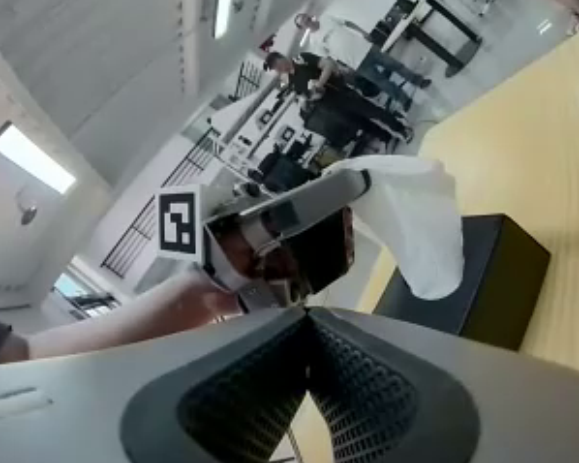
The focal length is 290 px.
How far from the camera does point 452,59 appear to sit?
223.5cm

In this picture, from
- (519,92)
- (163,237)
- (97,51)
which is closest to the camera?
(163,237)

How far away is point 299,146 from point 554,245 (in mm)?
3752

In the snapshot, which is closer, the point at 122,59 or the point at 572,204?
the point at 572,204

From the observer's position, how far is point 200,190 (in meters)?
0.23

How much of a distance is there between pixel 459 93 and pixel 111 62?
128.94 inches

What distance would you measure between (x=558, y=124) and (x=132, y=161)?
4.56 metres

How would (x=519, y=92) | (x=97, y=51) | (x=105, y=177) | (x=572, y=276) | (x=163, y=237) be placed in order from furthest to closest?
1. (x=105, y=177)
2. (x=97, y=51)
3. (x=519, y=92)
4. (x=163, y=237)
5. (x=572, y=276)

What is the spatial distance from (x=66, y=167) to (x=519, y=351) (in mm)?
3116

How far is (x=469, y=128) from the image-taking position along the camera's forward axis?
1.305 ft

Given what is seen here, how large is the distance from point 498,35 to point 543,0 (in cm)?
52.5

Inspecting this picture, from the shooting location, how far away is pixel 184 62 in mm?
3397

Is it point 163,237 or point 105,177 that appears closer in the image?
point 163,237

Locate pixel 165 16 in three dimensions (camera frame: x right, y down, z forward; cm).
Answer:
(-134.5, -214.1, 239.1)

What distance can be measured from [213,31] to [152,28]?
88.3 centimetres

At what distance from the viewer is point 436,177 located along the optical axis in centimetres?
19.3

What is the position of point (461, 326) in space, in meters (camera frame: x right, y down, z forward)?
(0.114, 0.069, 0.184)

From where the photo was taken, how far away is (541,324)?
0.605 ft

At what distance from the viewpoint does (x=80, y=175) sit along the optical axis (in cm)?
272.3

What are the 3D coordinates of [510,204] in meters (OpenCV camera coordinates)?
(0.233, -0.018, 0.266)

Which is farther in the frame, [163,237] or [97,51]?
[97,51]

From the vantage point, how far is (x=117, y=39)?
209.3 cm

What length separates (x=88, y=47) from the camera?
1.88 m
